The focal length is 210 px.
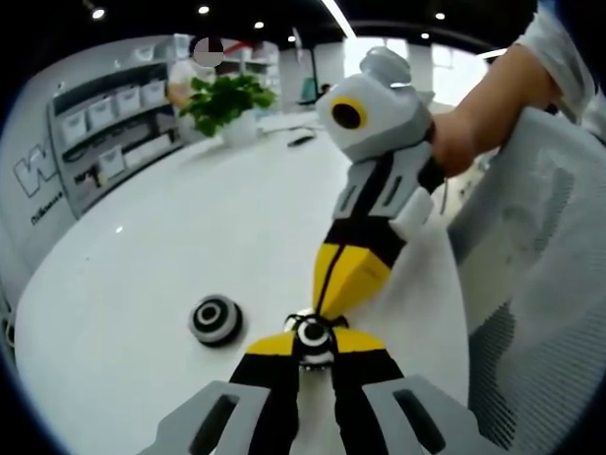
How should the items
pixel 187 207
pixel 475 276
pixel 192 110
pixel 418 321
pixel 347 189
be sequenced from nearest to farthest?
pixel 418 321 < pixel 347 189 < pixel 187 207 < pixel 192 110 < pixel 475 276

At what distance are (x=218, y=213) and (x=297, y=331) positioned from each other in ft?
0.78

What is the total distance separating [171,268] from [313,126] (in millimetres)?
831

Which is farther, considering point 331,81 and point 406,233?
point 331,81

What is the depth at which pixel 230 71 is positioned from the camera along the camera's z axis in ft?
8.77

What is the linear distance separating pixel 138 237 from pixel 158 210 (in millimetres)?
92

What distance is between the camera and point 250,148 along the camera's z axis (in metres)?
0.65

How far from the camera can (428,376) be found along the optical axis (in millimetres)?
94

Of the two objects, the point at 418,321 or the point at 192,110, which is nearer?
the point at 418,321

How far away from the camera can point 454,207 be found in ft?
5.01

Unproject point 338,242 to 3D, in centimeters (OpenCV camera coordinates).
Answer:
(2.4, 1.0, 14.0)

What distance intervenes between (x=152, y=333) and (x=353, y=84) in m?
0.26

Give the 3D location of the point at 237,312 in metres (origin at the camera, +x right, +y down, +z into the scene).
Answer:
(-0.051, 0.064, 0.145)

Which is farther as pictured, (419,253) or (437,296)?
(419,253)

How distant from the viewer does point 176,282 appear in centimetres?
19.3

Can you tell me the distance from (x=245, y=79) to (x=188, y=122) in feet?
4.60

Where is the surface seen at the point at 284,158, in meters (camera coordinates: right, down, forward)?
(-0.045, -0.168, 0.488)

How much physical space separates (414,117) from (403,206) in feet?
0.21

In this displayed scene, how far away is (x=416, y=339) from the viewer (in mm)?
119

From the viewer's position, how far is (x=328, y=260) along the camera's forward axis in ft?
0.45

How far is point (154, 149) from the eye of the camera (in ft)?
6.28

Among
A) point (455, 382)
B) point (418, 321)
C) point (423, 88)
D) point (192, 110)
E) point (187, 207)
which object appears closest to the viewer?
point (455, 382)

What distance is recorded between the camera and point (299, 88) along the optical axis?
4.19 metres
